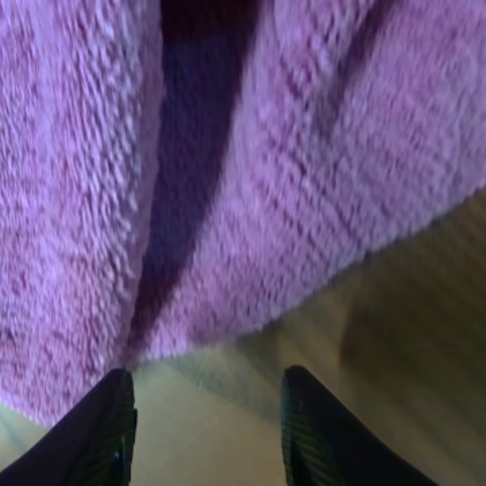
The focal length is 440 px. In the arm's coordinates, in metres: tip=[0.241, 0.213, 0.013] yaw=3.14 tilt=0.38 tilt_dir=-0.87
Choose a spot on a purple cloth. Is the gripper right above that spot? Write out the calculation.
Purple cloth: at (100, 188)
Where the gripper would land: (226, 356)
Offset right in the picture ≈ -0.026 m
Offset up in the picture ≈ 0.046 m
Picture right, in the arm's axes = (cos(yaw), sin(yaw)) = (cos(3.14), sin(3.14)) = (-1.000, 0.002)
Picture up, in the arm's axes = (-sin(yaw), cos(yaw)) = (-0.002, -1.000)
Move = offset right × picture right + offset up × picture up = -0.026 × (-1.000, 0.002) + 0.046 × (-0.002, -1.000) = (0.026, -0.046) m
New position = tip + move = (0.241, 0.213) + (0.026, -0.046) = (0.267, 0.167) m
Length of the move = √(0.026² + (-0.046)²) = 0.053 m
Lined up (within 0.02 m)? 0.053 ≥ 0.02, so no
